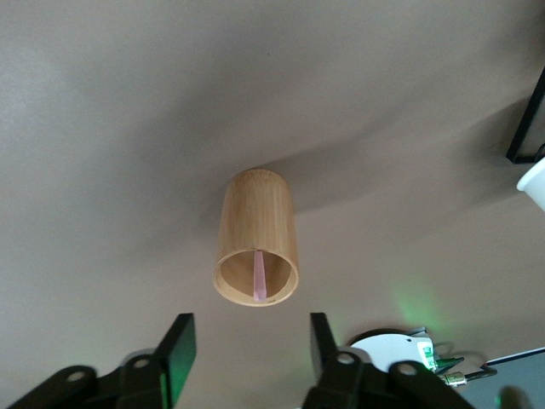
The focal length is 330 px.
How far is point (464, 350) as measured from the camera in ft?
2.144

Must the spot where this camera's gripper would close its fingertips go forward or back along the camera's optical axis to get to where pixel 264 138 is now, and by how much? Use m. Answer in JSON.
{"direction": "forward", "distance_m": 0.189}

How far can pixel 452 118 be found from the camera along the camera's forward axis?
1.130 feet

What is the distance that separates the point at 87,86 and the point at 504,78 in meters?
0.405

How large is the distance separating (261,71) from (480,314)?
561mm

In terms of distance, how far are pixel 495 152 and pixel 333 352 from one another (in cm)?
35.9

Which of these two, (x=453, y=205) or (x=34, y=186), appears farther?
(x=453, y=205)

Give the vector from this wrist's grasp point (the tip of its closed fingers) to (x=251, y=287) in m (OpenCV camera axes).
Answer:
(-0.013, 0.024, 0.176)

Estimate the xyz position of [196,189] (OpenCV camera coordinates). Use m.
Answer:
(-0.093, -0.019, 0.392)

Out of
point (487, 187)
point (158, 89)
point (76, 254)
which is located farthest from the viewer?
point (76, 254)

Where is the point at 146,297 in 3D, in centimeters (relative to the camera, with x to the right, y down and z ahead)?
(-20.1, 14.5, 51.8)

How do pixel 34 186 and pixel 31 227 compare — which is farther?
pixel 31 227

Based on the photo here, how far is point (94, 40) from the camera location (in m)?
0.289

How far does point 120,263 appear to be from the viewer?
46.8 cm

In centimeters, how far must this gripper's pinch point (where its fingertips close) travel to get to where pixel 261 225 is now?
14.4

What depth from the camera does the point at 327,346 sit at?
0.125 meters

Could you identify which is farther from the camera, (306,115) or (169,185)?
(169,185)

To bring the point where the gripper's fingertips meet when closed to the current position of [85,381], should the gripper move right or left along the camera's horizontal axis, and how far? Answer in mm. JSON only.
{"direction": "left", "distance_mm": 49}

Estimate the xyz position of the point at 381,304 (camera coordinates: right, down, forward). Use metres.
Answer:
(0.178, 0.165, 0.548)

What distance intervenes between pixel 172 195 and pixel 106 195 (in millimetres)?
80

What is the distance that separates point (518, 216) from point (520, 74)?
201mm

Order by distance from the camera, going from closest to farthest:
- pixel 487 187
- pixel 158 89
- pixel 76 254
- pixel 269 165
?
pixel 158 89 < pixel 269 165 < pixel 487 187 < pixel 76 254

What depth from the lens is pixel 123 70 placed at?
30.5 cm

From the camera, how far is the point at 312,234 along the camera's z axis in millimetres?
444

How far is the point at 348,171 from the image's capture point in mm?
382

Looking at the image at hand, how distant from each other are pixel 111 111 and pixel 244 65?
0.143 meters

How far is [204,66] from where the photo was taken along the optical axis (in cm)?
30.5
